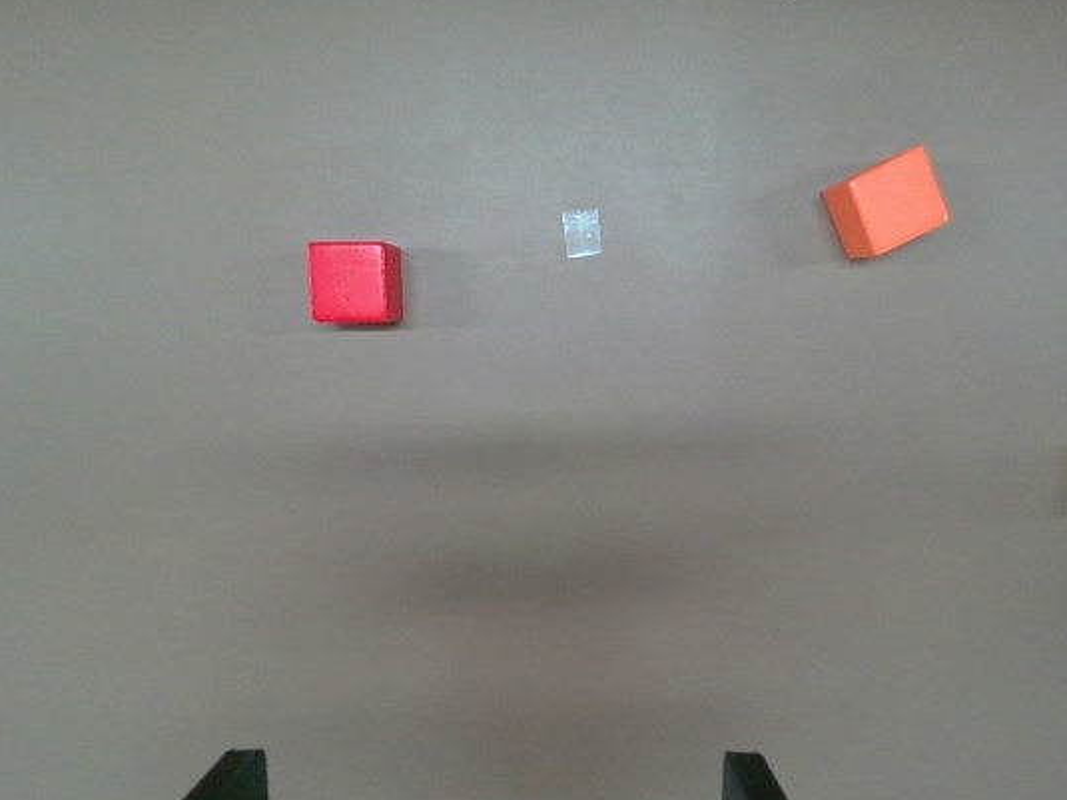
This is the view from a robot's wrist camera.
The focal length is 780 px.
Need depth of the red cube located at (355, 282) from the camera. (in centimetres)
48.3 cm
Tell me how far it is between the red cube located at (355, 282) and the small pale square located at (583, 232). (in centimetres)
15.5 cm
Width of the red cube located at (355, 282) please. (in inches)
2.4 in
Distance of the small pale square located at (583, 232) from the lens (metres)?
0.521 m
